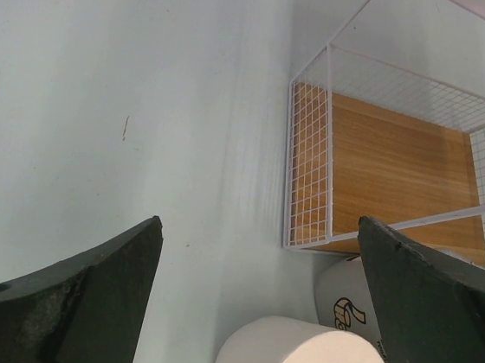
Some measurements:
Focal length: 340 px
1. How far must you still advance to be level with the printed grey roll at pixel column 342, row 296?
a: 0.033 meters b: 0.059 meters c: 0.010 meters d: 0.018 meters
a
2. How far is the fingertip position from the white roll at pixel column 299, row 355?
a: 0.125 meters b: 0.266 meters
a
3. How far is the printed grey roll at pixel column 342, row 296 displaced sideways from the gripper fingers?
a: right: 0.074 meters b: left: 0.074 meters
a
